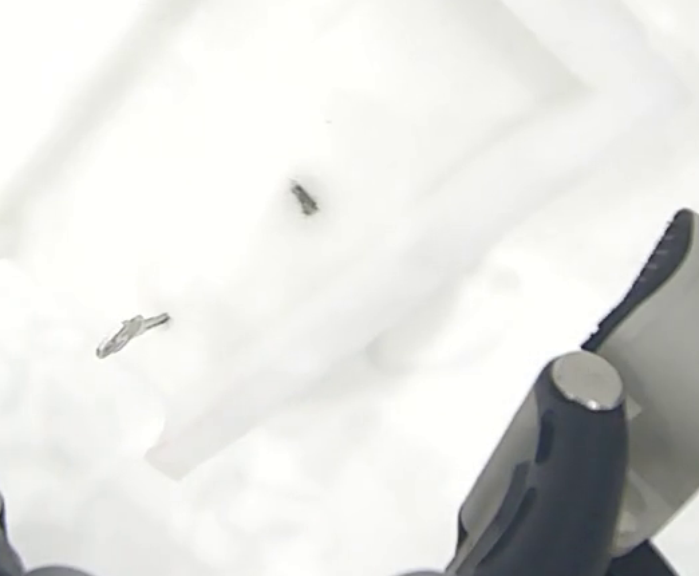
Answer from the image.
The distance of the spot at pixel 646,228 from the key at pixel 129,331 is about 23.1 cm.
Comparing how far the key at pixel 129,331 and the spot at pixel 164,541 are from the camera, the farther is the spot at pixel 164,541.
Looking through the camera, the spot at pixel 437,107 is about 23.3 cm away.
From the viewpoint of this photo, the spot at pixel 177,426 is 34.2 cm away.
